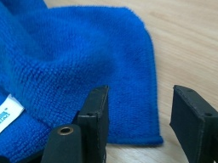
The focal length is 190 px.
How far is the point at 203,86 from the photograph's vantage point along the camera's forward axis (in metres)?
0.133

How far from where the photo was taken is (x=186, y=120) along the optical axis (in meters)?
0.078

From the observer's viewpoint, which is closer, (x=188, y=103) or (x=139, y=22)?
(x=188, y=103)

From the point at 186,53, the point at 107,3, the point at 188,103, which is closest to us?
the point at 188,103

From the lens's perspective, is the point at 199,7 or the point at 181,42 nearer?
the point at 181,42

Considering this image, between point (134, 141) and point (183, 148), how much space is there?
0.040m

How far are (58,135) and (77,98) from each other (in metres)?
0.054

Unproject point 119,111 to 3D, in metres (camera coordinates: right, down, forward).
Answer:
(0.007, 0.019, 0.113)

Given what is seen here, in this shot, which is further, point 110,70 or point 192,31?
point 192,31

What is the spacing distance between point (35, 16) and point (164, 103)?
142 mm

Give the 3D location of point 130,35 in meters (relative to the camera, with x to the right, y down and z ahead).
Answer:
(0.020, -0.041, 0.165)

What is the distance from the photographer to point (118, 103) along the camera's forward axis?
0.118 meters

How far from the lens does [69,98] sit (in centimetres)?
11.5

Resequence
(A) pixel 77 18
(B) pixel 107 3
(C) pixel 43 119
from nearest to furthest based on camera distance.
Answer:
(C) pixel 43 119 → (A) pixel 77 18 → (B) pixel 107 3

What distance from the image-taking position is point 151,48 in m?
0.156

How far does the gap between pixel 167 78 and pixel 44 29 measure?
115 mm

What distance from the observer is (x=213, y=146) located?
0.217 feet

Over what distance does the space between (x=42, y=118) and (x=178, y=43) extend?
126 millimetres

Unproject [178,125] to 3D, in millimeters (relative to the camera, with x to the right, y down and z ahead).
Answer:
(34, 21, 86)

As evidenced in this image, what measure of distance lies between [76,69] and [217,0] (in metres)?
0.176

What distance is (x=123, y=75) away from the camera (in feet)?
0.454

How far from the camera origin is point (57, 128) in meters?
0.069

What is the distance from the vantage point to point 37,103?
0.118 m
